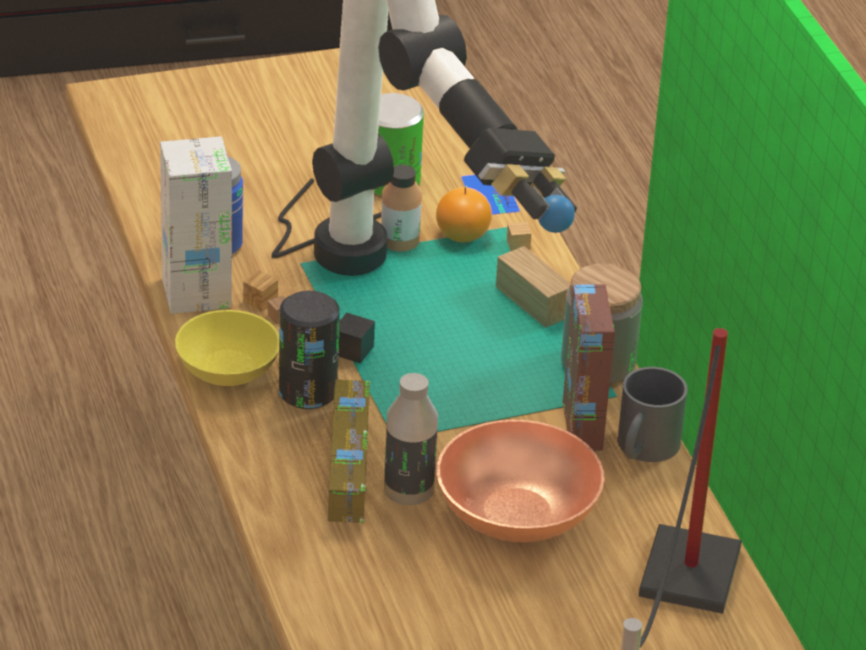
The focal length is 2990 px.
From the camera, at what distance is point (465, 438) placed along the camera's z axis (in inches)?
127.03

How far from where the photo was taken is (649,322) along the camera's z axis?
433.9cm

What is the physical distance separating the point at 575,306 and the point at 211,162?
1.491 ft

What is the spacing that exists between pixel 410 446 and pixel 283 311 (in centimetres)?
23.1

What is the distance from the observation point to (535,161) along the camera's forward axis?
3.16m

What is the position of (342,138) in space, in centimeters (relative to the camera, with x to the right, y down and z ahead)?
(-10.5, -21.4, 343.5)

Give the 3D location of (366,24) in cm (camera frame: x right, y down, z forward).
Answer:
(-7.4, -33.4, 332.4)

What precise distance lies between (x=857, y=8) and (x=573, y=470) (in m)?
2.37

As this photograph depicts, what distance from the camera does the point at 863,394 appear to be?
3636 mm

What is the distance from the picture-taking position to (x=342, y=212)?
349.9 centimetres

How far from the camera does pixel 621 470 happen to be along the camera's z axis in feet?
10.73

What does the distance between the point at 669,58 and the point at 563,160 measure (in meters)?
0.88

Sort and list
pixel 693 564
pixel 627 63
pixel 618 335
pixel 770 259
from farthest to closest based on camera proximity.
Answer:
pixel 627 63
pixel 770 259
pixel 618 335
pixel 693 564

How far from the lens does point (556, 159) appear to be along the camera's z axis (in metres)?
4.97

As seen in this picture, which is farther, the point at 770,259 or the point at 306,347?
the point at 770,259

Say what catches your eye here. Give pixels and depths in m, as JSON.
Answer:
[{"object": "ball", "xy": [557, 214], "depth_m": 3.111}, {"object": "box", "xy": [589, 364], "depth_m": 3.218}]

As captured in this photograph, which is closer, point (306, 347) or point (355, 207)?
point (306, 347)

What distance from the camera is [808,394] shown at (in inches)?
149.72
